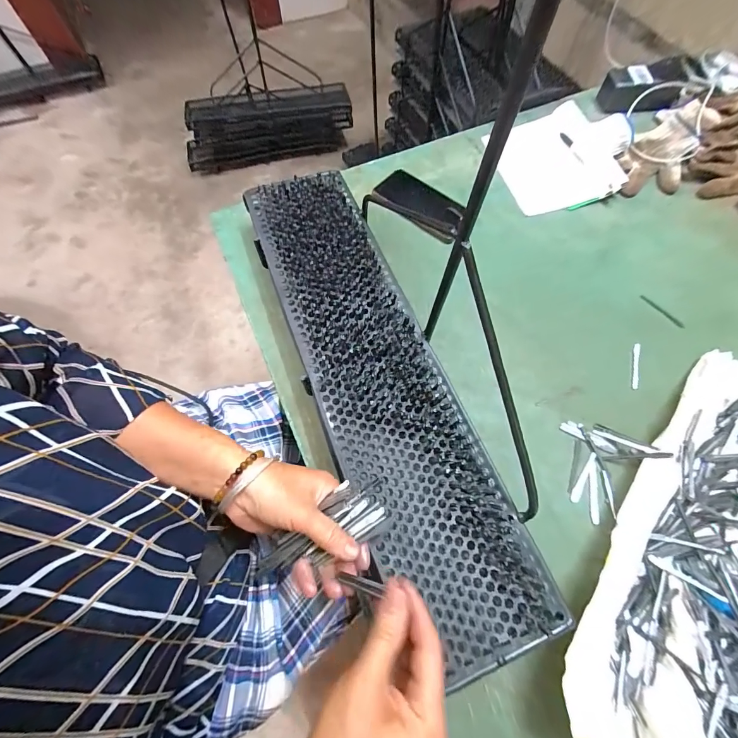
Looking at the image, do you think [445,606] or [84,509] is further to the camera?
[445,606]

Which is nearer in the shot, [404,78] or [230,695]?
[230,695]

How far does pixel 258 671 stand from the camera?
13.49 inches

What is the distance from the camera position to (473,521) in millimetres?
333

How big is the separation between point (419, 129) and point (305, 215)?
102.7 centimetres

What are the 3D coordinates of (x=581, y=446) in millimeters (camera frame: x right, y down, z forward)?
(257, 94, 426)

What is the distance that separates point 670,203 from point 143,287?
1.49 m

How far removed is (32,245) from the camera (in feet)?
4.58

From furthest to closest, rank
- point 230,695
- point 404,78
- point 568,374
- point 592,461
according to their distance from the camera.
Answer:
point 404,78, point 568,374, point 592,461, point 230,695

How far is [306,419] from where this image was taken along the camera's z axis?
440mm

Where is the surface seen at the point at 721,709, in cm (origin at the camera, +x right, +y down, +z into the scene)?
(30.9, 29.9, 30.8)

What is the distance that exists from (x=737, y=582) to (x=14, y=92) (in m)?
3.03

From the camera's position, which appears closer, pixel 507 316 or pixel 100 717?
pixel 100 717

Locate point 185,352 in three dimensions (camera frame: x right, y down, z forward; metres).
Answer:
(-0.607, -0.053, 1.163)

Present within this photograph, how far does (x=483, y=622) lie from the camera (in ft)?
0.99

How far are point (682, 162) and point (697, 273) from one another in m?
0.23

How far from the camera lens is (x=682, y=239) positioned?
0.57 metres

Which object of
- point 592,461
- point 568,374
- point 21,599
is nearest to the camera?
point 21,599

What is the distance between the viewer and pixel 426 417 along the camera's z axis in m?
0.37

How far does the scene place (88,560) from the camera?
0.22 m

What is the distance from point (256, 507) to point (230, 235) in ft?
1.45

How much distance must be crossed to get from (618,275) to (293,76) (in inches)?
58.06

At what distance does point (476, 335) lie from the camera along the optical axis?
18.90 inches
